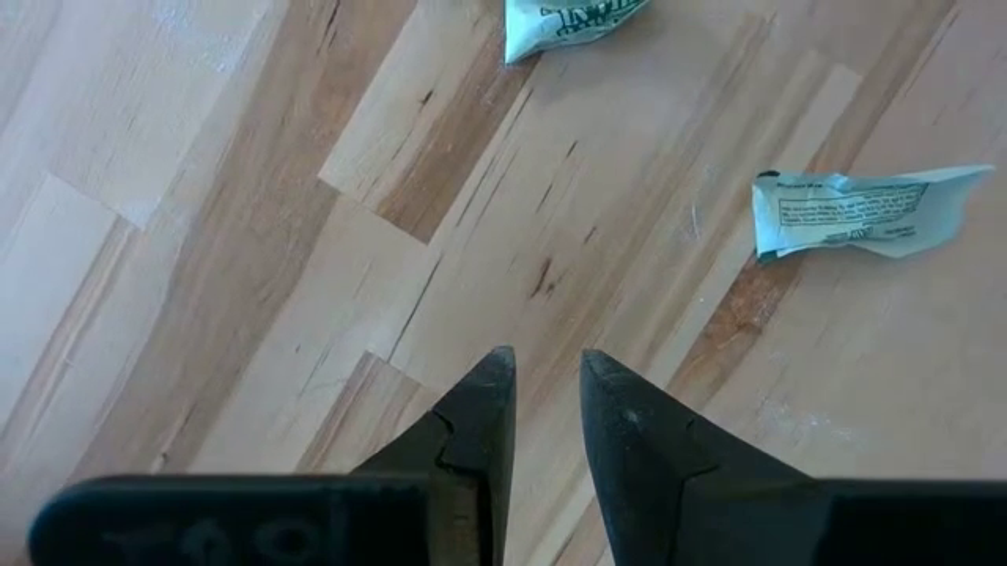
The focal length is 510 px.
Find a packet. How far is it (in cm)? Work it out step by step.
Location: (858, 213)
Edges: (753, 217), (965, 210)
Apparent span = sqrt((965 - 753)^2 + (217 - 210)^2) = 212 px
Physical span ≈ 6.1 cm
Distance = focal length * physical span / apparent span = 510 * 6.1 / 212 = 14.7 cm
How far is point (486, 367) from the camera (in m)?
0.10
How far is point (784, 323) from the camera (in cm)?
15.7
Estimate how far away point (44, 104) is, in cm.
17.7
